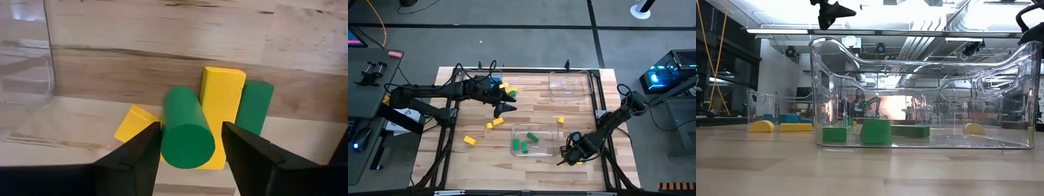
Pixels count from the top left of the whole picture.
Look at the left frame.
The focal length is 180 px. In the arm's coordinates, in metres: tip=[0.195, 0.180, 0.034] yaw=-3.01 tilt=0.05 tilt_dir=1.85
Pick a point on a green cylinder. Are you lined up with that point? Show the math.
Green cylinder: pixel (184, 130)
Spot straight below the gripper: (195, 128)
Offset right in the picture ≈ -0.007 m
Offset up in the picture ≈ 0.010 m
Picture right, in the arm's axes = (cos(yaw), sin(yaw)) = (cos(-3.01), sin(-3.01)) = (-0.991, -0.131)
Picture up, in the arm's axes = (-sin(yaw), cos(yaw)) = (0.131, -0.991)
Move = offset right · picture right + offset up · picture up = -0.007 · (-0.991, -0.131) + 0.010 · (0.131, -0.991) = (0.008, -0.009) m
Target = tip + move = (0.195, 0.180) + (0.008, -0.009) = (0.203, 0.171) m
Length of the move = √(0.008² + (-0.009)²) = 0.012 m
Lined up (within 0.02 m)? 0.012 < 0.02, so yes
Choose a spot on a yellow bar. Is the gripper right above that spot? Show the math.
Yellow bar: pixel (222, 92)
Spot straight below the gripper: (195, 128)
Offset right in the picture ≈ 0.023 m
Offset up in the picture ≈ 0.012 m
Picture right, in the arm's axes = (cos(yaw), sin(yaw)) = (cos(-3.01), sin(-3.01)) = (-0.991, -0.131)
Picture up, in the arm's axes = (-sin(yaw), cos(yaw)) = (0.131, -0.991)
Move = offset right · picture right + offset up · picture up = 0.023 · (-0.991, -0.131) + 0.012 · (0.131, -0.991) = (-0.021, -0.015) m
Target = tip + move = (0.195, 0.180) + (-0.021, -0.015) = (0.174, 0.165) m
Length of the move = √((-0.021)² + (-0.015)²) = 0.026 m
Lined up (within 0.02 m)? 0.026 ≥ 0.02, so no
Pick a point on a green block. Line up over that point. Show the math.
Green block: pixel (254, 106)
Spot straight below the gripper: (195, 128)
Offset right in the picture ≈ 0.049 m
Offset up in the picture ≈ 0.001 m
Picture right, in the arm's axes = (cos(yaw), sin(yaw)) = (cos(-3.01), sin(-3.01)) = (-0.991, -0.131)
Picture up, in the arm's axes = (-sin(yaw), cos(yaw)) = (0.131, -0.991)
Move = offset right · picture right + offset up · picture up = 0.049 · (-0.991, -0.131) + 0.001 · (0.131, -0.991) = (-0.048, -0.007) m
Target = tip + move = (0.195, 0.180) + (-0.048, -0.007) = (0.147, 0.173) m
Length of the move = √((-0.048)² + (-0.007)²) = 0.049 m
Lined up already (within 0.02 m)? 0.049 ≥ 0.02, so no
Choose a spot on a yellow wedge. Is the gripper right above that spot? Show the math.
Yellow wedge: pixel (133, 122)
Spot straight below the gripper: (195, 128)
Offset right in the picture ≈ -0.045 m
Offset up in the picture ≈ -0.013 m (measured in the arm's xy plane; from this camera angle, the point appears above the landing spot)
Picture right, in the arm's axes = (cos(yaw), sin(yaw)) = (cos(-3.01), sin(-3.01)) = (-0.991, -0.131)
Picture up, in the arm's axes = (-sin(yaw), cos(yaw)) = (0.131, -0.991)
Move = offset right · picture right + offset up · picture up = -0.045 · (-0.991, -0.131) + (-0.013) · (0.131, -0.991) = (0.043, 0.019) m
Target = tip + move = (0.195, 0.180) + (0.043, 0.019) = (0.238, 0.199) m
Length of the move = √(0.043² + 0.019²) = 0.047 m
Lined up (within 0.02 m)? 0.047 ≥ 0.02, so no
